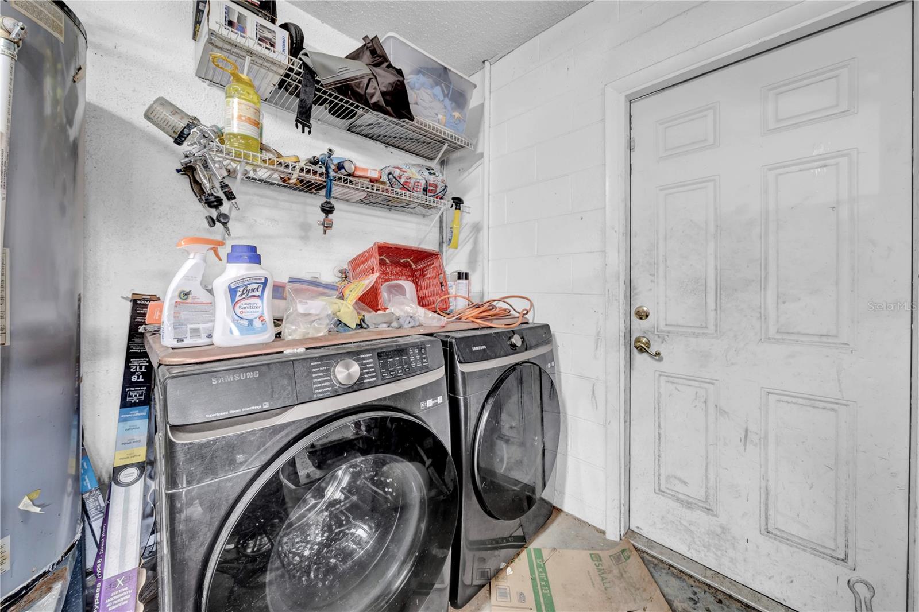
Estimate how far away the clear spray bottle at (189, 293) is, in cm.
89.0
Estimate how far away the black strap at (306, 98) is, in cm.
128.0
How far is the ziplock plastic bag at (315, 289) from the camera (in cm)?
135.0
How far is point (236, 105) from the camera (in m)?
1.155
